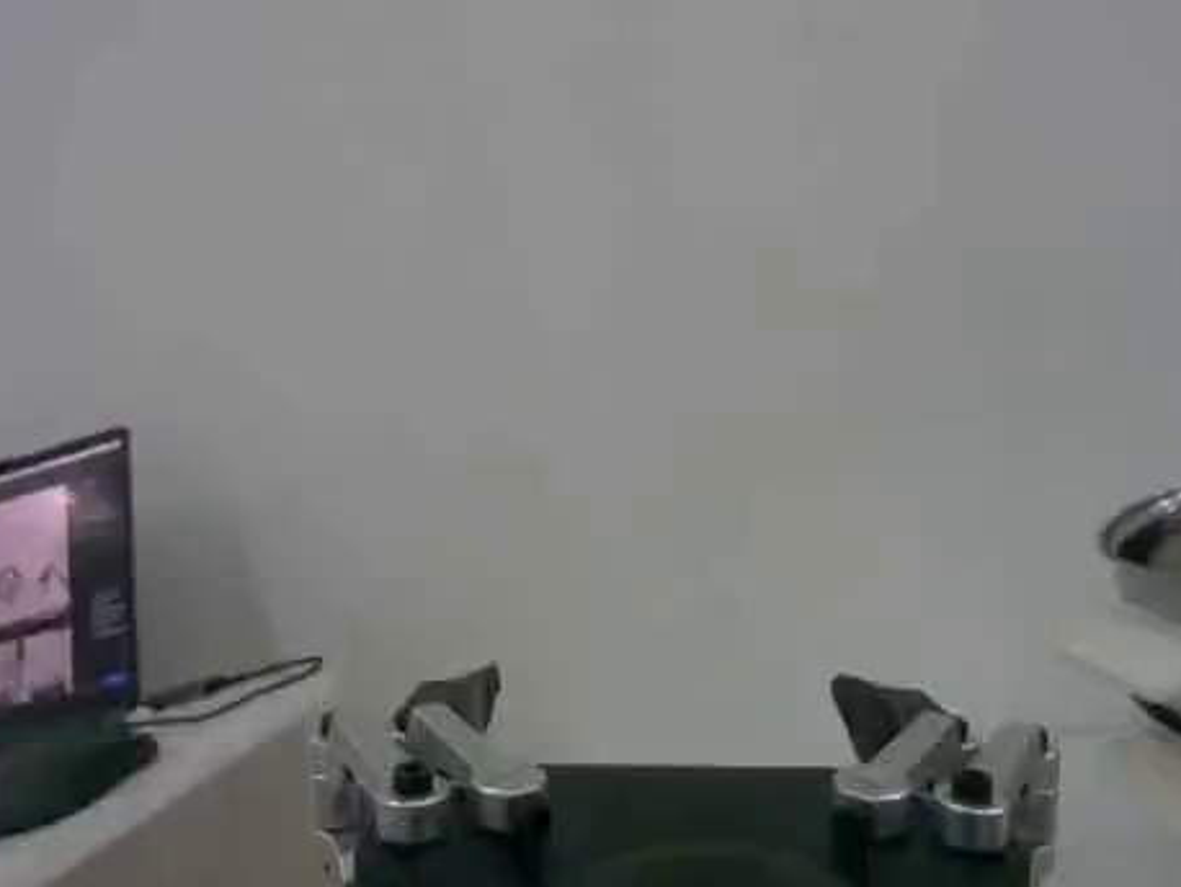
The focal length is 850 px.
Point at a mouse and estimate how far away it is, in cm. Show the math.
Position in the image: (55, 774)
Edge pixels: (54, 741), (74, 811)
Span in the image = √((74 - 54)² + (811 - 741)²) = 73 px
Real span ≈ 4.5 cm
Distance from the camera = focal length · real span / span in the image = 850 · 4.5 / 73 = 52.4 cm
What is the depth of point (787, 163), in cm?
69.7
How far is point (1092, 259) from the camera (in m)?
0.65
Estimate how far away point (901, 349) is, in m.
0.69
